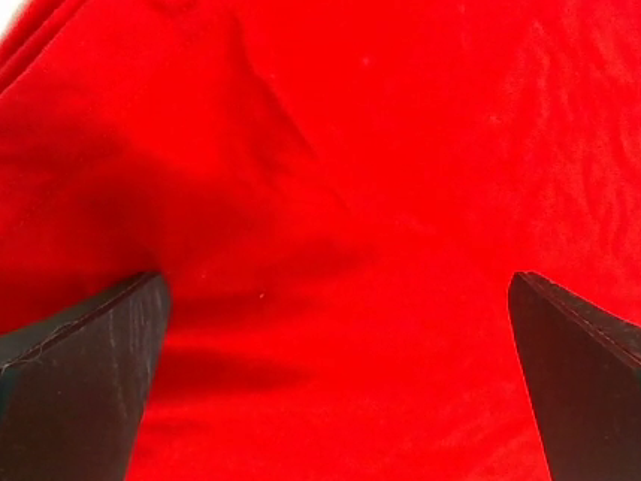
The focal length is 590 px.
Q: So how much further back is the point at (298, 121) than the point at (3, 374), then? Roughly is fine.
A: 7 centimetres
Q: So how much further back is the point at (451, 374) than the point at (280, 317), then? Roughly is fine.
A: 3 centimetres
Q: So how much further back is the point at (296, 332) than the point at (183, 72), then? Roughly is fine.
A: 3 centimetres
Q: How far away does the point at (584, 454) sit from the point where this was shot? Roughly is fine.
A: 10 centimetres
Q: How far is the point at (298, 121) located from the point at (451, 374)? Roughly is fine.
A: 10 centimetres
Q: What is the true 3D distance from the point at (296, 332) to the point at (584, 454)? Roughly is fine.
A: 9 centimetres
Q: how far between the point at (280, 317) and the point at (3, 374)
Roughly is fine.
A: 9 centimetres
